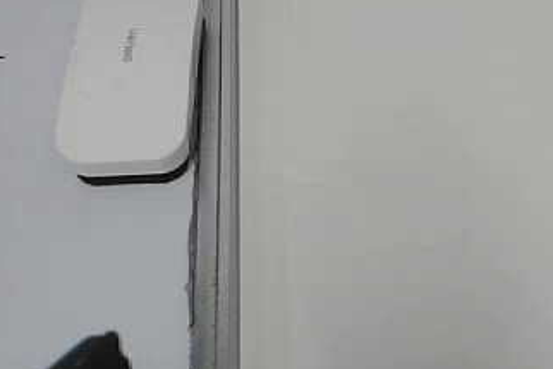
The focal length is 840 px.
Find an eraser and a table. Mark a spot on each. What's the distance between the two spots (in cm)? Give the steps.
Eraser: at (129, 76), depth ≈ 40.4 cm
Table: at (488, 174), depth ≈ 39.0 cm
Difference across the image ≈ 17.6 cm
Depth difference = 40.4 - 39.0 = 1.4 cm
Distance = √(difference across the image² + depth difference²) = √(17.6² + 1.4²) = 17.7 cm
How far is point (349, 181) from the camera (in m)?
0.39
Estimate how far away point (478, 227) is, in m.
0.37
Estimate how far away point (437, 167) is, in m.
0.39
